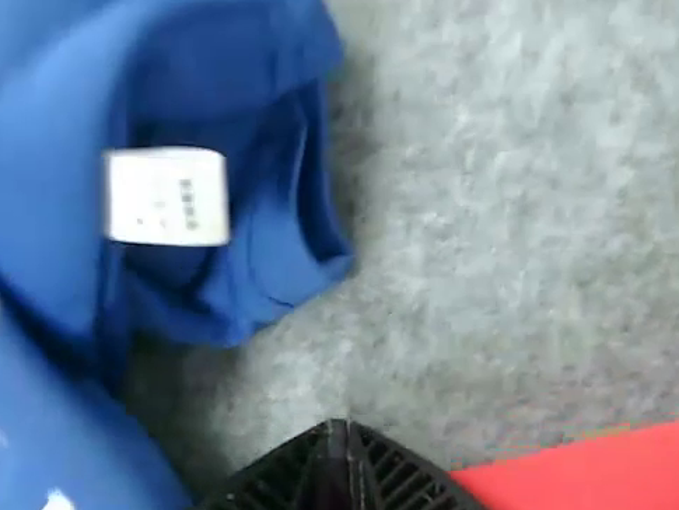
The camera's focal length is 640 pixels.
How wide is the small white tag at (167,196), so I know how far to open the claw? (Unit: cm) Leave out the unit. 1.7
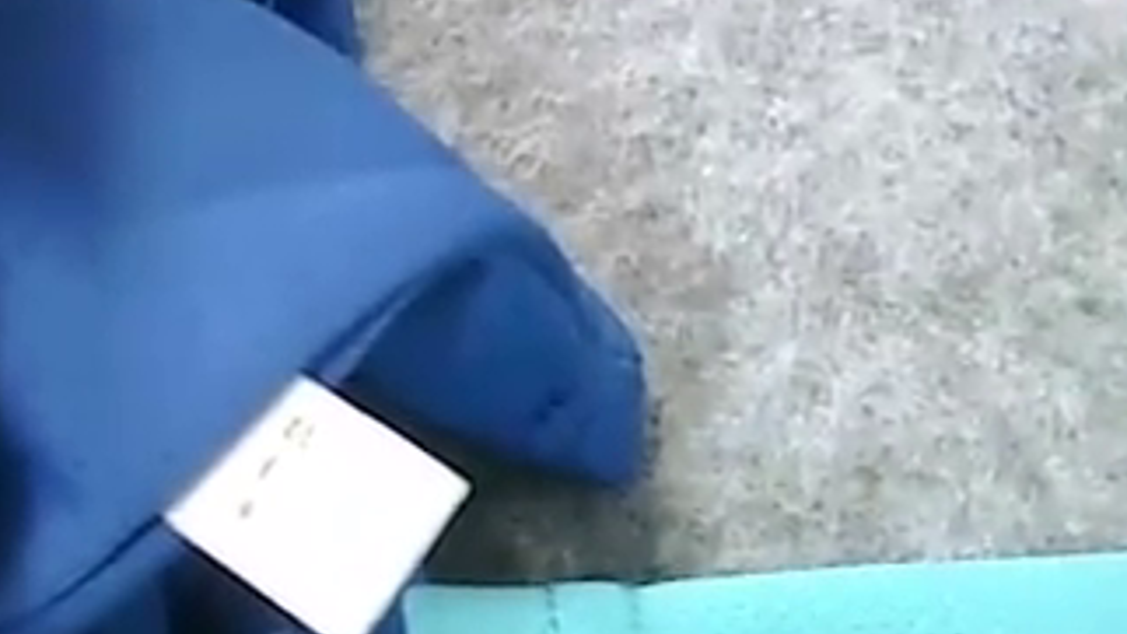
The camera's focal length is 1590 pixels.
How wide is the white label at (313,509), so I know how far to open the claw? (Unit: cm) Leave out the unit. 1.5
